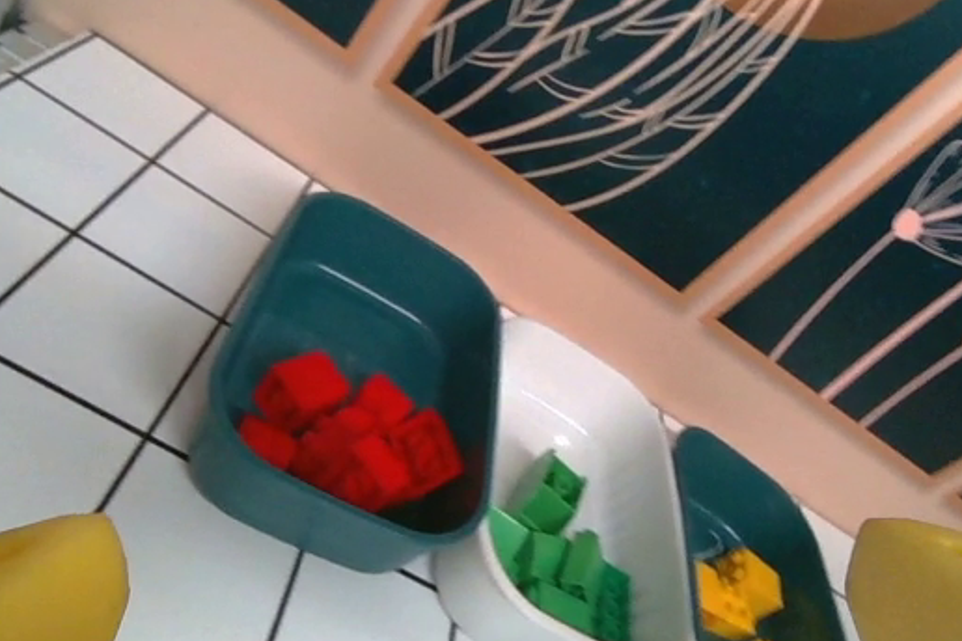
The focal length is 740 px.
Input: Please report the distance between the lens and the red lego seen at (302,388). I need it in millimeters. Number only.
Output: 419
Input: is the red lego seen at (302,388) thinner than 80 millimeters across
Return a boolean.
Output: true
